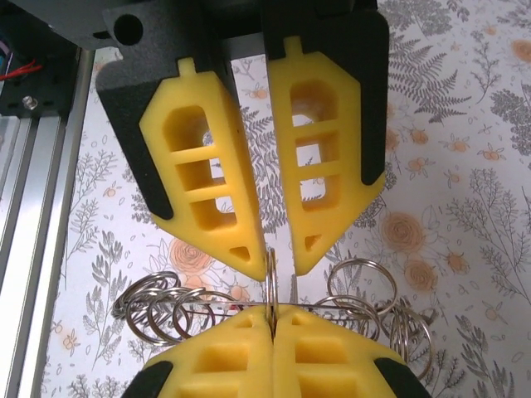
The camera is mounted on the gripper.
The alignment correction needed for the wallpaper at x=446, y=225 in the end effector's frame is 17.2cm right and 8.2cm down.
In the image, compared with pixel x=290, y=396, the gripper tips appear higher.
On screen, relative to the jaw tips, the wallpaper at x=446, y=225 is higher.
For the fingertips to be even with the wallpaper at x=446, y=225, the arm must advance 19.8cm.
